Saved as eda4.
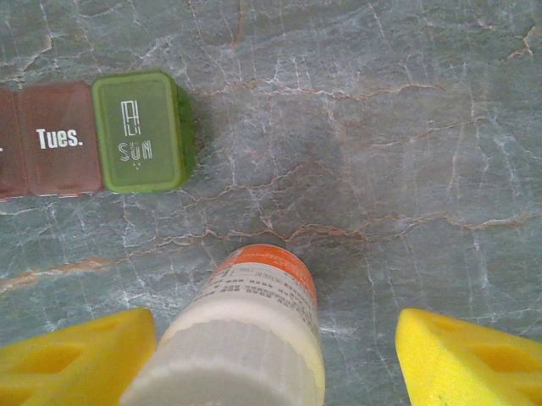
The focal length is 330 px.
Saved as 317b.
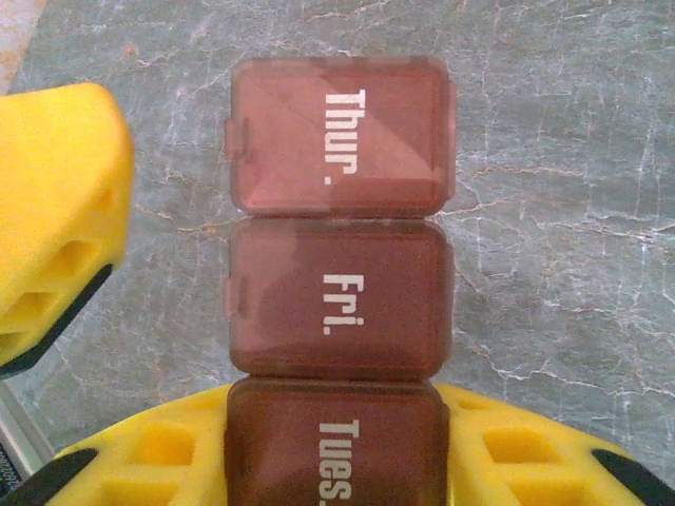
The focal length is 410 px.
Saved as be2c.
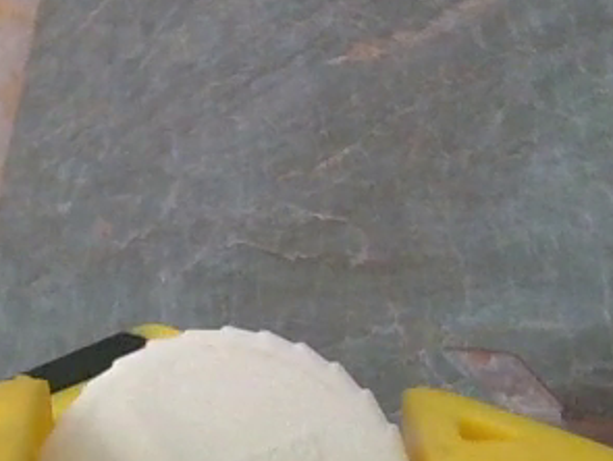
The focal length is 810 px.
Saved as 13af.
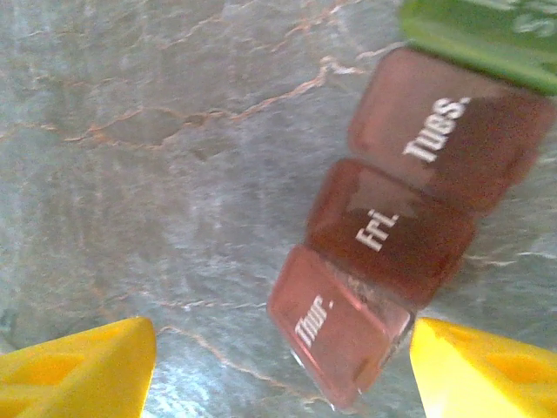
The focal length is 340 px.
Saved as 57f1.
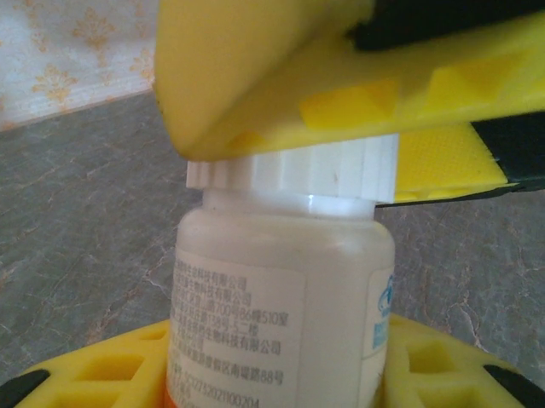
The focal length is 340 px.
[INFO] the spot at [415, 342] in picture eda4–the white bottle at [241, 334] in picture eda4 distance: 0.046 metres
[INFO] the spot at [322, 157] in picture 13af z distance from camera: 0.117 metres
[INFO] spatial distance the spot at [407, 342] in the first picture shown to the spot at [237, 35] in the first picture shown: 0.122 metres
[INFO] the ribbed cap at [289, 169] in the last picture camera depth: 0.054 metres
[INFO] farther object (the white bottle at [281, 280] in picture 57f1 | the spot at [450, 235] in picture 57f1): The spot at [450, 235] in picture 57f1
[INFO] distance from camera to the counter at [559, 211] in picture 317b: 0.159 metres
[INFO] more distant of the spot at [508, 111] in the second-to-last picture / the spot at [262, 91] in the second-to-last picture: The spot at [262, 91] in the second-to-last picture
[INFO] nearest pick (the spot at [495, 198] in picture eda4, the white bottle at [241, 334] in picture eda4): The white bottle at [241, 334] in picture eda4
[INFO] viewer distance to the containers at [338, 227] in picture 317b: 0.072 metres
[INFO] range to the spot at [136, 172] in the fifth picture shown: 0.399 metres
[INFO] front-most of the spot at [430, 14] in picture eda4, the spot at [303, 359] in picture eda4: The spot at [303, 359] in picture eda4
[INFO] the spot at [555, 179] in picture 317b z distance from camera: 0.162 metres
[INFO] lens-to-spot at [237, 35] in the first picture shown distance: 0.129 metres
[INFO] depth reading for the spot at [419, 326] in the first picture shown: 0.080 metres
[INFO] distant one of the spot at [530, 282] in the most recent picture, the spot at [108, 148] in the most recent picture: The spot at [108, 148] in the most recent picture
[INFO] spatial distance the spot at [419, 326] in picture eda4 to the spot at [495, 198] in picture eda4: 0.077 metres
